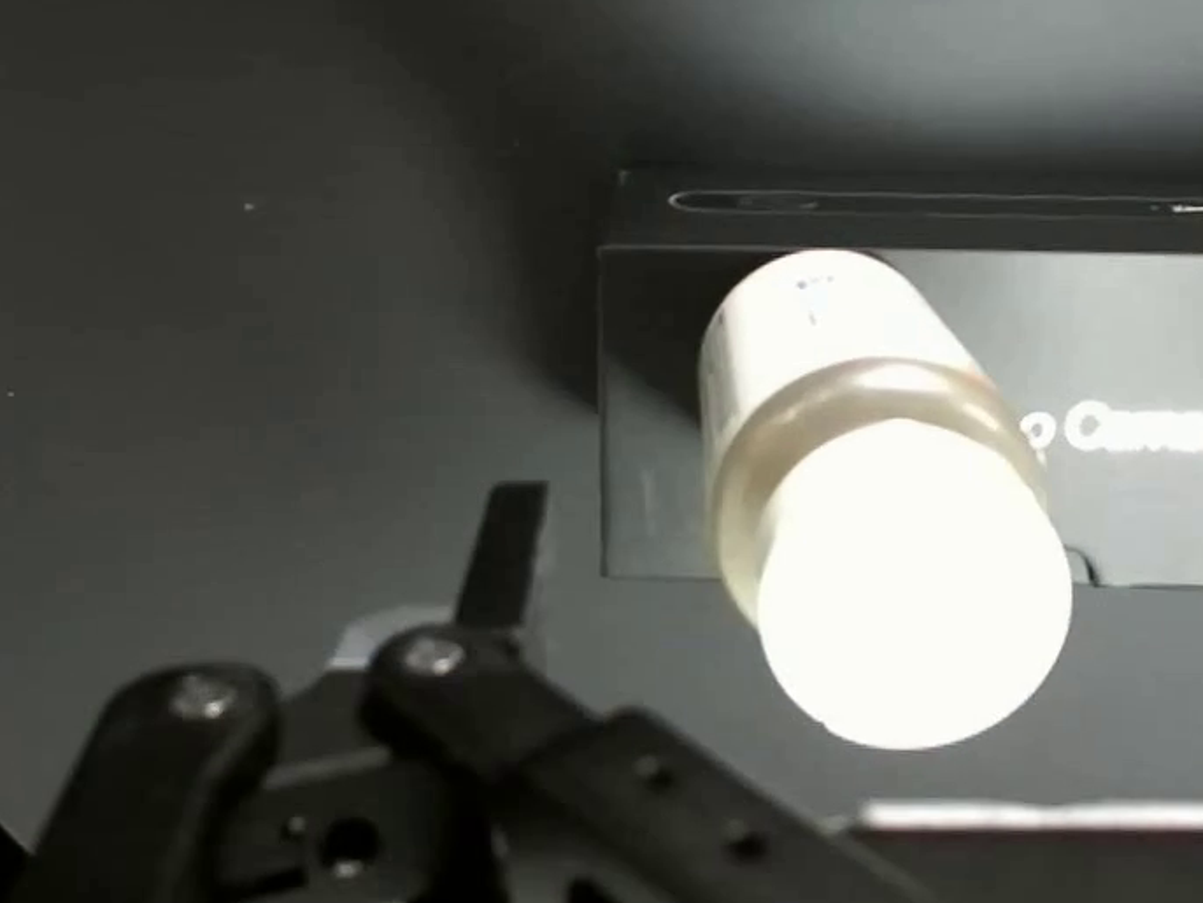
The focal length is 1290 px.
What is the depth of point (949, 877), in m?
0.09
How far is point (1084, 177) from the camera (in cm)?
35.4
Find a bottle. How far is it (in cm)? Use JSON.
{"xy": [889, 551], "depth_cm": 16.2}
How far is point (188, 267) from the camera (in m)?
0.36
